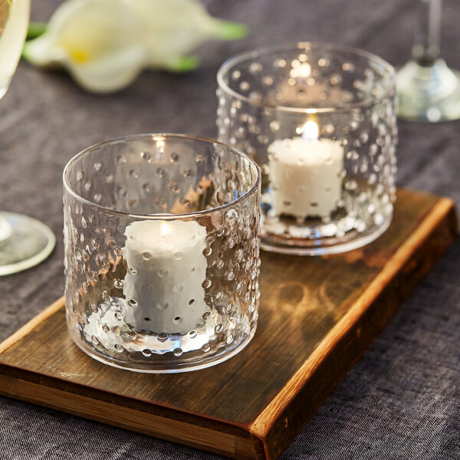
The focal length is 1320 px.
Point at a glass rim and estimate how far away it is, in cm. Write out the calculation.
Pixel: (159, 215)
Opposite edges: (62, 175), (260, 179)
Apparent size = √((260 - 62)² + (179 - 175)²) = 198 px
Physical size ≈ 9.3 cm
Distance = focal length · physical size / apparent size = 1320 · 9.3 / 198 = 62.0 cm
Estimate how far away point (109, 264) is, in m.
0.619
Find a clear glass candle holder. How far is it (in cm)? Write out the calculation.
Pixel: (162, 251)
Opposite edges: (160, 371), (162, 134)
Apparent size = √((162 - 160)² + (371 - 134)²) = 237 px
Physical size ≈ 11.3 cm
Distance = focal length · physical size / apparent size = 1320 · 11.3 / 237 = 62.9 cm
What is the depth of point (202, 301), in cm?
62.8
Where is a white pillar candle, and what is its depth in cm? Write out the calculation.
Pixel: (165, 275)
Opposite edges: (165, 221), (165, 332)
Apparent size = 332 - 221 = 111 px
Physical size ≈ 5.2 cm
Distance = focal length · physical size / apparent size = 1320 · 5.2 / 111 = 61.8 cm
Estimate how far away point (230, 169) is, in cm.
66.8
